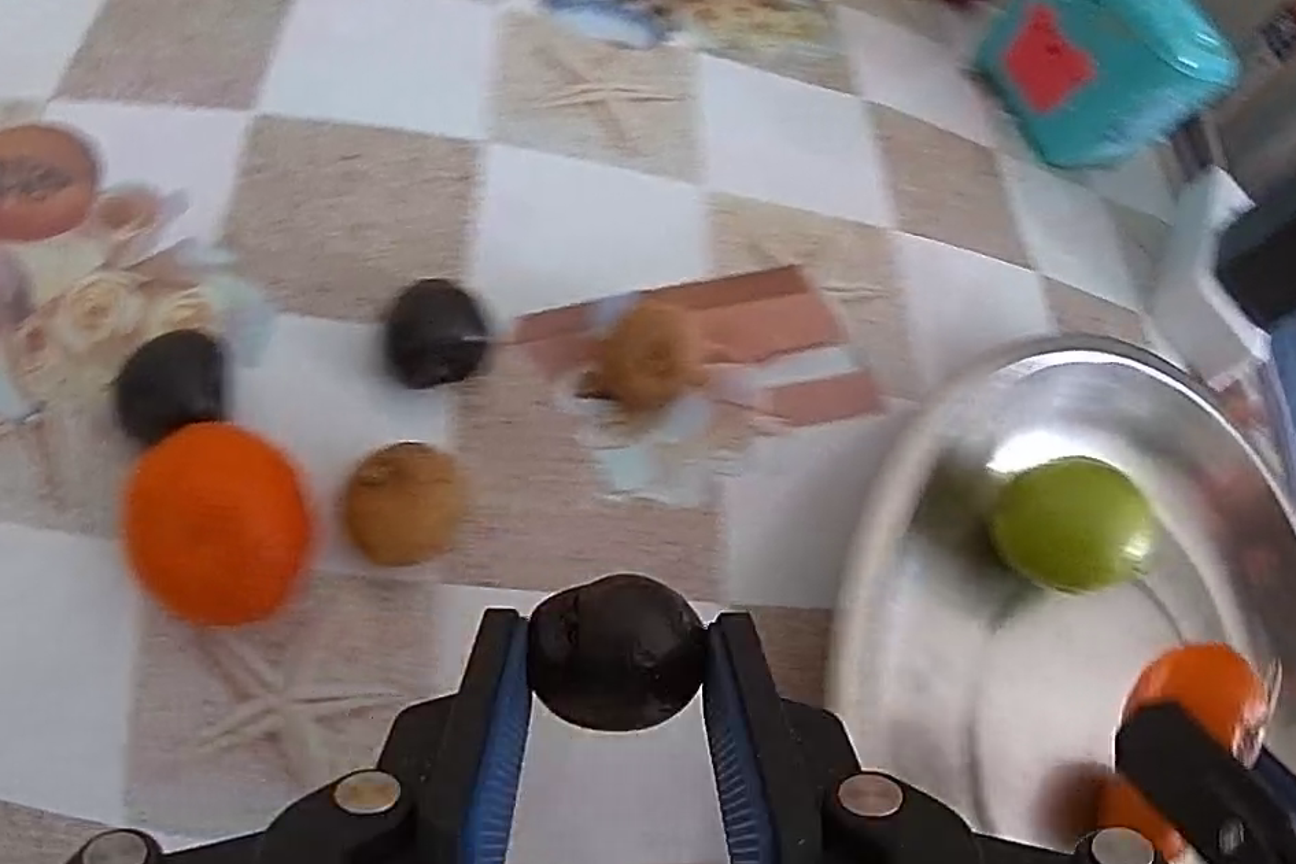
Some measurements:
Using the wrist camera's axes, express the position of the dark plum at x=617, y=654 relative to the teal box at x=1100, y=50 as left/right, up/down and forward/back distances. A rough figure will do. left: 19 cm, then down: 17 cm, then back: 15 cm
The brown kiwi is the target. Which way does the teal box at x=1100, y=50 have to move in the image to reach it, right or left? left
Is the 1 cm finger gap too small to fit the brown kiwi? yes
To reach the brown kiwi in this image, which way should the teal box at x=1100, y=50 go vertically? down
Against the brown kiwi, is the teal box at x=1100, y=50 nearer to or farther from the camera? Reply closer or farther. farther
